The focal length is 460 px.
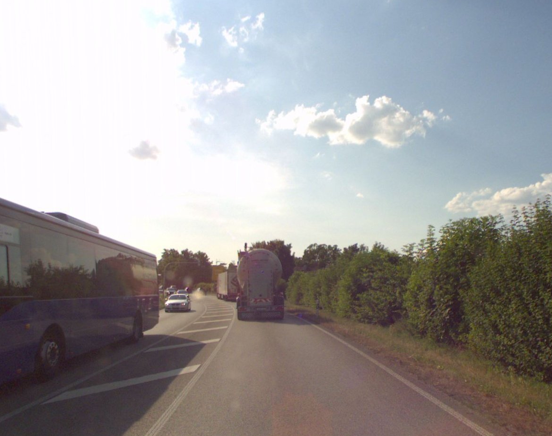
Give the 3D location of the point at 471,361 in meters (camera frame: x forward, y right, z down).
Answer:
(9.61, 4.21, 3.07)

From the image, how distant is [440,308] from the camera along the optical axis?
43.0 ft

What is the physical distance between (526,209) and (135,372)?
8.34 metres

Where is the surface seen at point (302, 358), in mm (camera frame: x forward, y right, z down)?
(9915, 563, 3122)

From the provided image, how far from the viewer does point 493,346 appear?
9.36m

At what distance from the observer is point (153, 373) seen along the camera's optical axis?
27.3 feet

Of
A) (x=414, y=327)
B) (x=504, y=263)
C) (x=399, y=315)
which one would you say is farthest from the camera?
(x=399, y=315)

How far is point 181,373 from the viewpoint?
27.3ft

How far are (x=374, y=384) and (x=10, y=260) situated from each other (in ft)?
19.2

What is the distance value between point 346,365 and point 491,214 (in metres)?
6.63

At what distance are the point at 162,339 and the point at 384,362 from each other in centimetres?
817

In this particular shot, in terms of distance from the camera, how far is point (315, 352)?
10977mm

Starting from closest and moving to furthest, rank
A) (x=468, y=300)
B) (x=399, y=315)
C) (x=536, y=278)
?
(x=536, y=278)
(x=468, y=300)
(x=399, y=315)

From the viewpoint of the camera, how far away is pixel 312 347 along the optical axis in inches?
463

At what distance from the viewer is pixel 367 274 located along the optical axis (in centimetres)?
2084

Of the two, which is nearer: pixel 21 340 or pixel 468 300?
pixel 21 340

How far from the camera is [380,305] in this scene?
1931cm

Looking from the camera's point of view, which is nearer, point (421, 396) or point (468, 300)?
point (421, 396)

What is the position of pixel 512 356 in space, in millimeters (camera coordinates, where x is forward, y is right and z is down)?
(7988, 4232, 2471)

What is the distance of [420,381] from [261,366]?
10.5 ft

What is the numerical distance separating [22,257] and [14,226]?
0.49 metres

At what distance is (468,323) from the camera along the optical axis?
11.4 m

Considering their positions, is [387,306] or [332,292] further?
[332,292]
